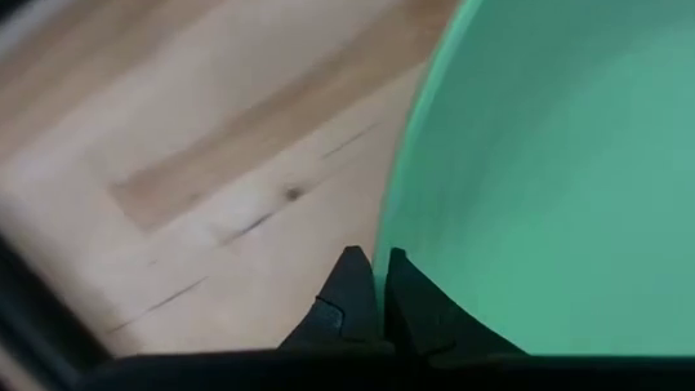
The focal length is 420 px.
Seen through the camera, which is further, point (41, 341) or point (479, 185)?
point (41, 341)

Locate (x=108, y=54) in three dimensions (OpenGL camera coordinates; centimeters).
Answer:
(-8.9, 5.3, -15.5)

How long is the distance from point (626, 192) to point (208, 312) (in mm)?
170

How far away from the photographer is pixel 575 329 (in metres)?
0.138

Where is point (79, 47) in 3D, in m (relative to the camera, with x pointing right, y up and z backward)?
(-0.100, 0.055, -0.154)

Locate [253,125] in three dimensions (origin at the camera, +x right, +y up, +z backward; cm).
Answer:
(-3.7, 2.7, -16.3)

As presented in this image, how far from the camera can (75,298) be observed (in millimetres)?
183

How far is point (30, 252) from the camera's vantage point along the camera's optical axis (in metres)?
0.177

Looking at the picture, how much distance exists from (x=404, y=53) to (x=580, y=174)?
0.243 feet

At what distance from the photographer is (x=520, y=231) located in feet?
0.418

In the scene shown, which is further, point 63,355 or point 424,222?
point 63,355

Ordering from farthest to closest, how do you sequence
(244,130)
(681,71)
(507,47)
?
1. (244,130)
2. (681,71)
3. (507,47)

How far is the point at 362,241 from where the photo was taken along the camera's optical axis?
0.176 metres

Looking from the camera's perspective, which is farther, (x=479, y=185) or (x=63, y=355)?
(x=63, y=355)

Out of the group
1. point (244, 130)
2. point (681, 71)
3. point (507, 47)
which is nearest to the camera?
point (507, 47)

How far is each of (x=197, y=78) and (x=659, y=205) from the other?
17.0 cm

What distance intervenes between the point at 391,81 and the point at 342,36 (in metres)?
0.025

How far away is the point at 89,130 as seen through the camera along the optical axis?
16.3 cm

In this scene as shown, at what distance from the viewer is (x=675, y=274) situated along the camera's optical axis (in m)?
0.144

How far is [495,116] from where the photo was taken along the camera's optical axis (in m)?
0.113

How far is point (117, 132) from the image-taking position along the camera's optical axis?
0.163m

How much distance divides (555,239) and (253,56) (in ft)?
0.403

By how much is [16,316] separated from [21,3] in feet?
0.393
